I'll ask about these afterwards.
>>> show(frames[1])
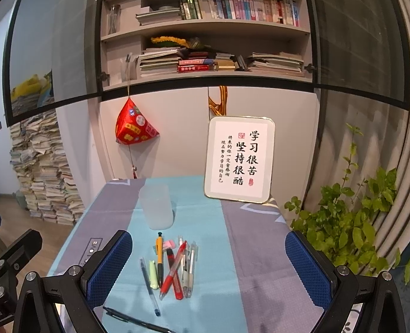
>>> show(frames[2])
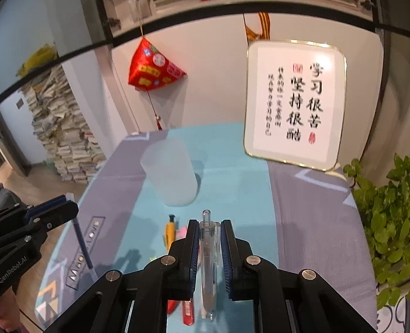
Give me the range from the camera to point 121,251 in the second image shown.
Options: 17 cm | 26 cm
26 cm
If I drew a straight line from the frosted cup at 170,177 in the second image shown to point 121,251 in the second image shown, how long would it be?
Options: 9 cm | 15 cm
15 cm
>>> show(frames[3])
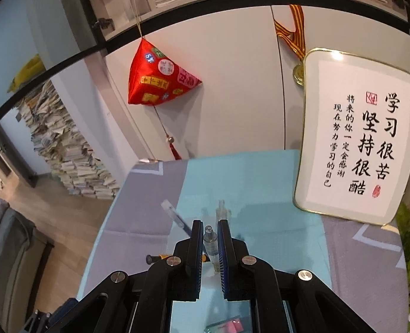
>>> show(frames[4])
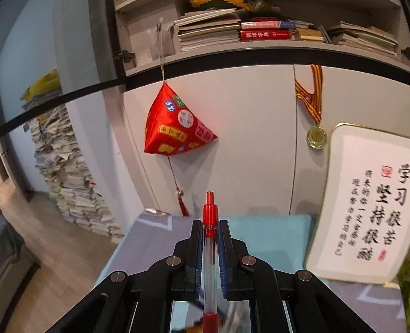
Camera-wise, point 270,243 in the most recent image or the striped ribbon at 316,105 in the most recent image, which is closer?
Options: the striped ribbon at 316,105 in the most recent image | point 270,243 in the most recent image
point 270,243 in the most recent image
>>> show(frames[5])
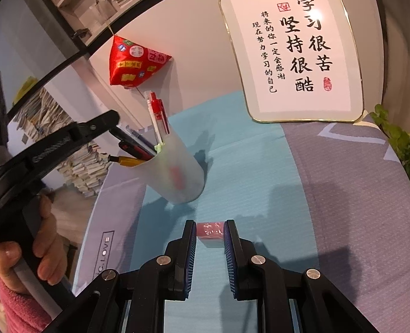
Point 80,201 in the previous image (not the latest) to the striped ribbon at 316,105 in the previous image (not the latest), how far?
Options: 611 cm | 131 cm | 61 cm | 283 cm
131 cm
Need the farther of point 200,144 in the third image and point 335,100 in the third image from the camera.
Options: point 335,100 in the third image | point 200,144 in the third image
point 200,144 in the third image
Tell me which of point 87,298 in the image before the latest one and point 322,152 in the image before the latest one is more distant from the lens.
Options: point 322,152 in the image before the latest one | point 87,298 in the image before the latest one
point 322,152 in the image before the latest one
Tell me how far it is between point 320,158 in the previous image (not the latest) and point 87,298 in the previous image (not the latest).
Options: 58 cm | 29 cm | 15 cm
58 cm
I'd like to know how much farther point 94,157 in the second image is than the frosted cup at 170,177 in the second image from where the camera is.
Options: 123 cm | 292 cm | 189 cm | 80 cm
80 cm
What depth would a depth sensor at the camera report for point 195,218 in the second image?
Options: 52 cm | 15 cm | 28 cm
28 cm
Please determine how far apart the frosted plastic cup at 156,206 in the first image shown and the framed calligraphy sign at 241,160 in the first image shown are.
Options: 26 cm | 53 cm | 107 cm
26 cm
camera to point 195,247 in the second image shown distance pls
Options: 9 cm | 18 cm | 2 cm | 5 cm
9 cm
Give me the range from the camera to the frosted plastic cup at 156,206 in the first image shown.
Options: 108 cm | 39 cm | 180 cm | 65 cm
39 cm
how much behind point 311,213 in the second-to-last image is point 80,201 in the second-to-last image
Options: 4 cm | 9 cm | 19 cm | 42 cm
42 cm
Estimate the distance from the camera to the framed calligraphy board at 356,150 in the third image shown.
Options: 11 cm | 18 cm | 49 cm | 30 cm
18 cm
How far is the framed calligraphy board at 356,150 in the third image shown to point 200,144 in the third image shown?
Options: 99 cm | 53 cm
53 cm
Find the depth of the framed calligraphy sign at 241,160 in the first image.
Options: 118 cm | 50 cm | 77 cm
50 cm
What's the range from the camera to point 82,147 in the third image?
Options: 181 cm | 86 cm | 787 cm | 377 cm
86 cm
